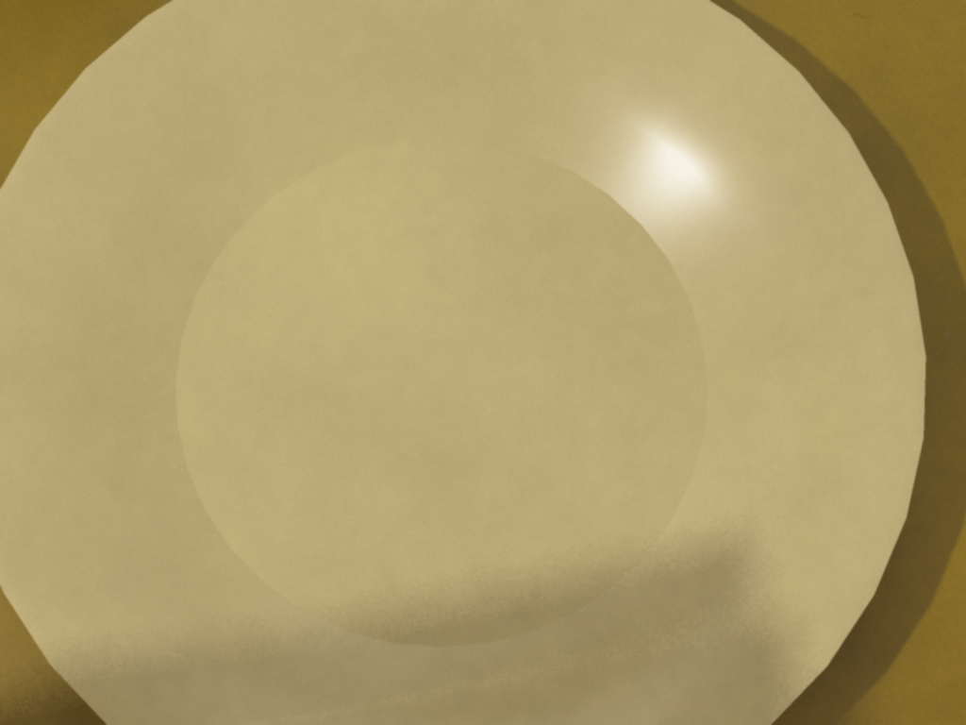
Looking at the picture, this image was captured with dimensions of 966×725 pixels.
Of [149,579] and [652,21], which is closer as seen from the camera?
[149,579]

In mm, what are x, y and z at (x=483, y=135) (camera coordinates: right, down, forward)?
(0, -50, 496)

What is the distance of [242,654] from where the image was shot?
17.87 inches

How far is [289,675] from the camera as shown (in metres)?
0.453

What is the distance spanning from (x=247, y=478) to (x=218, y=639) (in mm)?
36

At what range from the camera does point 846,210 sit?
1.553 ft

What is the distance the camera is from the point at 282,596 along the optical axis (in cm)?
46.4

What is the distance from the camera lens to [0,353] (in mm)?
462

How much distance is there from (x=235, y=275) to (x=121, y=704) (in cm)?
10.0

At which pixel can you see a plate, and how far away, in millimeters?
(448,368), 480 millimeters

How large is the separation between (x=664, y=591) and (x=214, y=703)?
9.5 cm

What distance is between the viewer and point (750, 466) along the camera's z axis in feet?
1.539

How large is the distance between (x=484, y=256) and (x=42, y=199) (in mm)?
95

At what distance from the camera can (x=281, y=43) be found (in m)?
0.490

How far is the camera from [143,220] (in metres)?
0.482

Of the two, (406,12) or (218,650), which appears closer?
(218,650)

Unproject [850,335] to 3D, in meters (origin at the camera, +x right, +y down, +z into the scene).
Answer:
(0.077, -0.006, 0.468)
